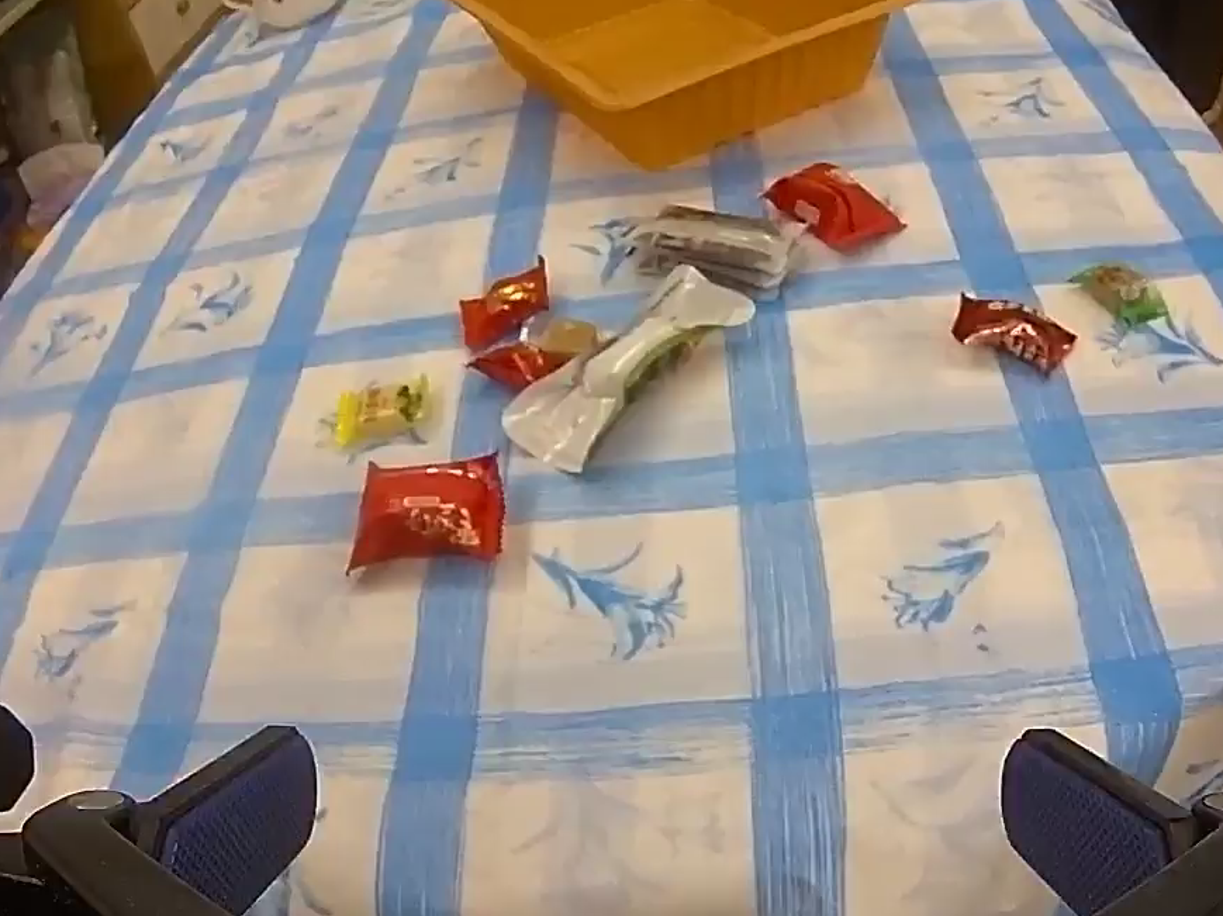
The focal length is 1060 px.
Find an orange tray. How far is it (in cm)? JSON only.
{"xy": [680, 35], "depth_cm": 70.1}
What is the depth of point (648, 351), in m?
0.439
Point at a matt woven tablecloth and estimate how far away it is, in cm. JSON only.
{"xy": [802, 636], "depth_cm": 36.0}
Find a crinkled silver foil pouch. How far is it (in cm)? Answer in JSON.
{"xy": [625, 370], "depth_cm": 43.2}
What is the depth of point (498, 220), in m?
0.569
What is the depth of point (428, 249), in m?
0.559
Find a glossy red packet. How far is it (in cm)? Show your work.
Pixel: (431, 514)
Opposite edges: (358, 518), (504, 507)
Size in pixels = √((504 − 358)² + (518 − 507)²) = 146 px
Physical size ≈ 5.8 cm
Distance from the camera = focal length × physical size ÷ size in pixels = 1060 × 5.8 ÷ 146 = 42.1 cm
